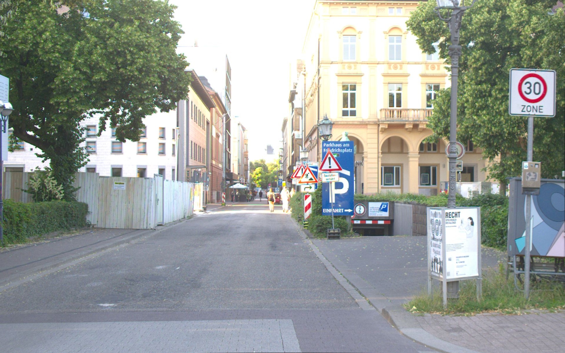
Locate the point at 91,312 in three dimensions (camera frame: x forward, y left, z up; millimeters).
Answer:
(13626, 2562, -1870)

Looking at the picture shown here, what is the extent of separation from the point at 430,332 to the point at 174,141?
224 feet

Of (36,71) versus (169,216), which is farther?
(169,216)

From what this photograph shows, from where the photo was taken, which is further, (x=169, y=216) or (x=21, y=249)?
(x=169, y=216)

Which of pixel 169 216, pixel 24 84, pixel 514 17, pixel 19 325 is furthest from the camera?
pixel 514 17

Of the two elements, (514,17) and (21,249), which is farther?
(514,17)

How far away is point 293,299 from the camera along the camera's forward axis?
50.3 feet

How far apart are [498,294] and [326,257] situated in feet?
41.5

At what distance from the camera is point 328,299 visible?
15385 millimetres

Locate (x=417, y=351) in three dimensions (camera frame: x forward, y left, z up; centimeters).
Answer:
(1007, -137, -177)

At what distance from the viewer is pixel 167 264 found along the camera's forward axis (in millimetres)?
22703

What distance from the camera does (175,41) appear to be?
119ft

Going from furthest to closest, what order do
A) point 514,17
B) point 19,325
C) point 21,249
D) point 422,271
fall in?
point 514,17 > point 21,249 > point 422,271 > point 19,325

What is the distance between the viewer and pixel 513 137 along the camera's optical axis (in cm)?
4474

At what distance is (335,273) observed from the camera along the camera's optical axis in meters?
20.6

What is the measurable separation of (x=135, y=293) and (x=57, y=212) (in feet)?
53.7

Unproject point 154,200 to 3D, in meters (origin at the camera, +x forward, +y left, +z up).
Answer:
(39.38, 4.93, -1.08)

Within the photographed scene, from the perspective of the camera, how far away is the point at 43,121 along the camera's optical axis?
3796 centimetres

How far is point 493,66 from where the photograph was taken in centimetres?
4587

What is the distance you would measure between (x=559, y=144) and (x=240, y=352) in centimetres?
3846

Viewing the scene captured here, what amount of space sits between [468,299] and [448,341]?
2.20 m

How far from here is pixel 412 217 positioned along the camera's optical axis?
46.8m

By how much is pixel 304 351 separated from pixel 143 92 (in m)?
25.2
